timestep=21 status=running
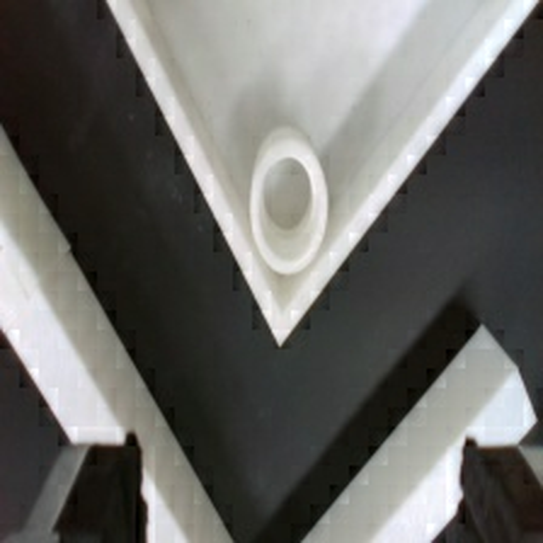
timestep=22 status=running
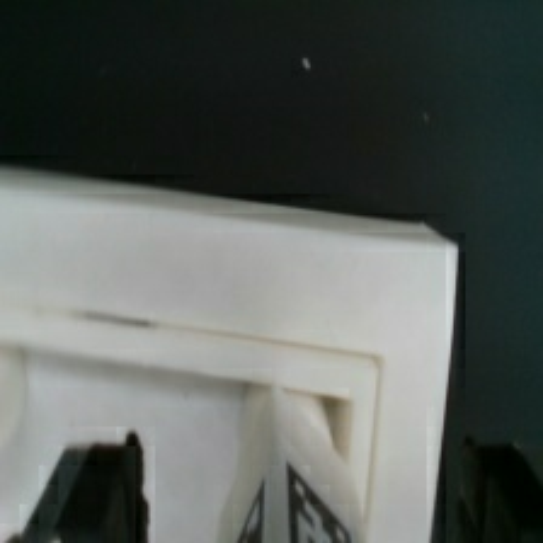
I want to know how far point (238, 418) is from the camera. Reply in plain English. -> The depth is 14.5 centimeters.
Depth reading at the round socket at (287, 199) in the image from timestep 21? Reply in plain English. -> Around 18.9 centimeters.
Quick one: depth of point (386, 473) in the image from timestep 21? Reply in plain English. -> It's 20.3 centimeters away.
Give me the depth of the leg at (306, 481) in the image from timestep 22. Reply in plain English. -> 9.4 centimeters or so.
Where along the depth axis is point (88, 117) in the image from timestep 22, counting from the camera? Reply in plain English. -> The depth is 13.4 centimeters.
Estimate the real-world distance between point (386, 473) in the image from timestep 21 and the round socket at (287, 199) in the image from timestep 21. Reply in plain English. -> approx 9.7 centimeters
